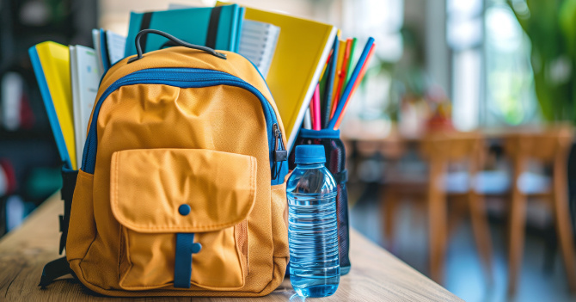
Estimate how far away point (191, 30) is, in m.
0.684
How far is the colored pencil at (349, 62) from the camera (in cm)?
68.7
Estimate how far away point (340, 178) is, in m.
0.648
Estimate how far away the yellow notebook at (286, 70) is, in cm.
66.1
